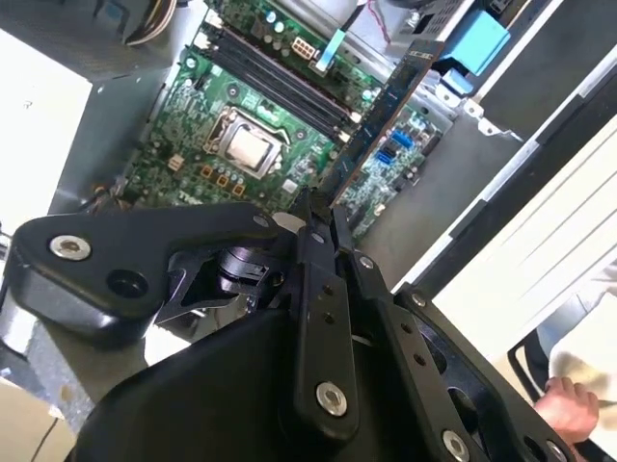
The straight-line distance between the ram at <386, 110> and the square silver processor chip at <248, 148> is 241 mm.
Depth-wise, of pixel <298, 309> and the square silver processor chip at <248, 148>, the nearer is pixel <298, 309>.
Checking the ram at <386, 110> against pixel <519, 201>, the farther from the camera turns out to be pixel <519, 201>.
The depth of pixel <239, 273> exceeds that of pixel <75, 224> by 33 mm.
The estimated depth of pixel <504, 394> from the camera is 88 mm.
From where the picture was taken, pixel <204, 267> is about 104 mm away.
